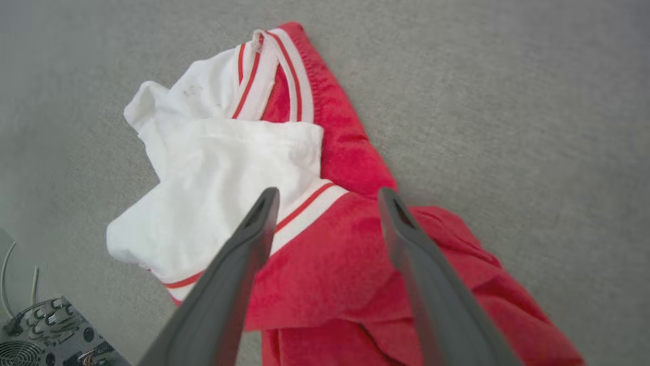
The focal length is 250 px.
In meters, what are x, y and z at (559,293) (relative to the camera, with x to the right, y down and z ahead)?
(0.134, 0.065, 0.134)

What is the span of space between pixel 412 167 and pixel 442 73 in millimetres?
72

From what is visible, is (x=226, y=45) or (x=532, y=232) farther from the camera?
(x=226, y=45)

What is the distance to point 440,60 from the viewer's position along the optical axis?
0.174 m

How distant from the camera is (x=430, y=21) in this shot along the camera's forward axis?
0.184 m

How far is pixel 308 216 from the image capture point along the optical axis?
134 mm

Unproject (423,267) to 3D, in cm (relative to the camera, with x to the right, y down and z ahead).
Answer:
(2.9, 2.6, 7.1)

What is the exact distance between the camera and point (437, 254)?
0.244 feet

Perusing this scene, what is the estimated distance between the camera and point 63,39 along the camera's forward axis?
0.834 feet

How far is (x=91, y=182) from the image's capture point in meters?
0.210

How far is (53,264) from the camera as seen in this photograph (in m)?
0.216

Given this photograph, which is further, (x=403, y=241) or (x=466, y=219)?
(x=466, y=219)

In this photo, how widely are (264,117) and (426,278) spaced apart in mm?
146

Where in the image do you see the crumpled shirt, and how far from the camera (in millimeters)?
[218, 173], 147 millimeters

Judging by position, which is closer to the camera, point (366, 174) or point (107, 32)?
point (366, 174)

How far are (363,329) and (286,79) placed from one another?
155 millimetres

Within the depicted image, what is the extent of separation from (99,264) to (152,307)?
0.066 meters

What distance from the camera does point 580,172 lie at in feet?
0.474
